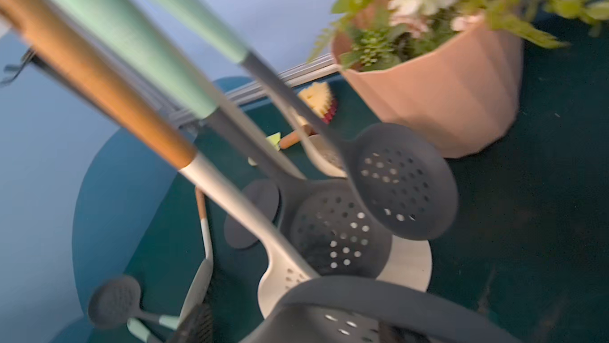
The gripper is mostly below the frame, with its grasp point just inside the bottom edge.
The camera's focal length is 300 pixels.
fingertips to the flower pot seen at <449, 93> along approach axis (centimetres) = 24.0
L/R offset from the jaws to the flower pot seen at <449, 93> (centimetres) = 16.2 to the right
